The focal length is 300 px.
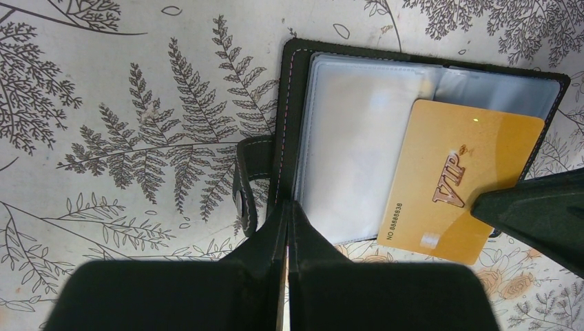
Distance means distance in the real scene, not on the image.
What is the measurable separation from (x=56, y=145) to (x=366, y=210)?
5.65 inches

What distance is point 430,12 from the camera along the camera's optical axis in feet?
0.426

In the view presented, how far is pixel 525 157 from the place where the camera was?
0.134 metres

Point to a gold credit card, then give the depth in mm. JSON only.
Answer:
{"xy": [462, 182], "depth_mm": 145}

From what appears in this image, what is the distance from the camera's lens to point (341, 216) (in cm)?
15.6

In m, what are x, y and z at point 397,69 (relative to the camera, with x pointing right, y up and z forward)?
(0.045, 0.043, 0.129)

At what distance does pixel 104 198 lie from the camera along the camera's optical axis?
0.430 ft

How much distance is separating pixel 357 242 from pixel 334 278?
0.502 ft

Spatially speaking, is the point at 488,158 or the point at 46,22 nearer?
the point at 46,22

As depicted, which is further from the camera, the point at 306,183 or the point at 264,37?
the point at 306,183

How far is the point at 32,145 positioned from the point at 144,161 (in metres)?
0.041

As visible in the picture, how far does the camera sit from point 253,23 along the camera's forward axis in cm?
11.5

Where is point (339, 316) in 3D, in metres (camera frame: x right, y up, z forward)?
(0.005, -0.015, 0.030)

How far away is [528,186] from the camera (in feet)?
0.439

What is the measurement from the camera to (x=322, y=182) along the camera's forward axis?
144 mm

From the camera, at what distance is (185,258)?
155 mm

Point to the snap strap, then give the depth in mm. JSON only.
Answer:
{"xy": [246, 187], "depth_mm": 117}

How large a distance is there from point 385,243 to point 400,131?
0.068 meters

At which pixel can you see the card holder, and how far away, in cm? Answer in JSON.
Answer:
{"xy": [359, 132], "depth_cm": 13.7}

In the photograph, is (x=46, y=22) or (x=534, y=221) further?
(x=534, y=221)
